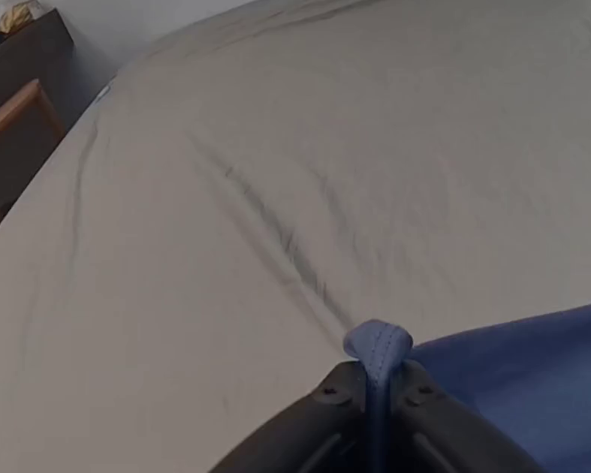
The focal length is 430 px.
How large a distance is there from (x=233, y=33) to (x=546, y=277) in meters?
0.89

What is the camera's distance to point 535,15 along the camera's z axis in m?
0.52

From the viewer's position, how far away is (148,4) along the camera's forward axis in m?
1.13

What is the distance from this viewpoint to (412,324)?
286 mm

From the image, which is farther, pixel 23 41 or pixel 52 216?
pixel 23 41

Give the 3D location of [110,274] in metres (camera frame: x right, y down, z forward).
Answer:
(-0.207, 0.046, 0.454)

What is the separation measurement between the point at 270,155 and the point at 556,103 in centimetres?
33.0

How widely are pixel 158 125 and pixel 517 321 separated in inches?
24.72

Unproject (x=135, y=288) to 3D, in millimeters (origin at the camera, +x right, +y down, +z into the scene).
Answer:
(-164, 55, 421)

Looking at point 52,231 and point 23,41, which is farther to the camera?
point 23,41

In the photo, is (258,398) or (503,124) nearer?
(258,398)

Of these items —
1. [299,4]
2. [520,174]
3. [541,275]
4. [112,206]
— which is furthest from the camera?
[299,4]

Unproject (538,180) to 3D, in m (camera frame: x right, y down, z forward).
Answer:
(0.206, -0.045, 0.322)

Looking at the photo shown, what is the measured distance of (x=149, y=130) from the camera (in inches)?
27.02

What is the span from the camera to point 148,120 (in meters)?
0.72

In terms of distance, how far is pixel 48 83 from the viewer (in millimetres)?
1169

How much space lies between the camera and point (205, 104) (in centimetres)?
67.3

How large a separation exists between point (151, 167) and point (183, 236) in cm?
18.8

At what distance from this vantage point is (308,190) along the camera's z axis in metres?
0.43

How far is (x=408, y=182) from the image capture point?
381 millimetres

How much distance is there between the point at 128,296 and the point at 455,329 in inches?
12.31

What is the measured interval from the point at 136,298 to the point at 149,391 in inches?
4.31

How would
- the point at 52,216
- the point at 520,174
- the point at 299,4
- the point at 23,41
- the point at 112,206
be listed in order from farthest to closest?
the point at 23,41, the point at 299,4, the point at 52,216, the point at 112,206, the point at 520,174
